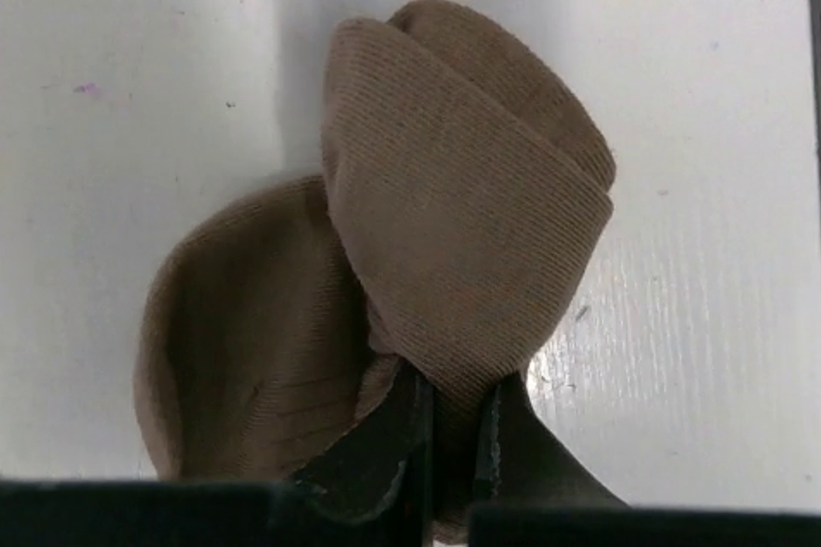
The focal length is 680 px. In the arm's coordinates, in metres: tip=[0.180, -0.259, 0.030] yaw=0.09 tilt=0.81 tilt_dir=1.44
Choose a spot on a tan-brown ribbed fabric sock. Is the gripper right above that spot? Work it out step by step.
Tan-brown ribbed fabric sock: pixel (470, 169)
Spot straight below the gripper: (455, 351)
Offset right in the image ≈ -0.007 m, ignoring height (the point only appears right of the landing spot because of the viewpoint)
Offset up in the image ≈ 0.041 m
Image right, in the arm's axes = (cos(yaw), sin(yaw)) = (cos(0.09), sin(0.09)) = (0.996, 0.090)
Image up, in the arm's axes = (-sin(yaw), cos(yaw)) = (-0.090, 0.996)
Move = offset right · image right + offset up · image up = -0.007 · (0.996, 0.090) + 0.041 · (-0.090, 0.996) = (-0.011, 0.040) m
Goal = tip + move = (0.180, -0.259) + (-0.011, 0.040) = (0.169, -0.219) m
Distance to move = √((-0.011)² + 0.040²) = 0.041 m
Lined up (within 0.02 m)? 0.041 ≥ 0.02, so no
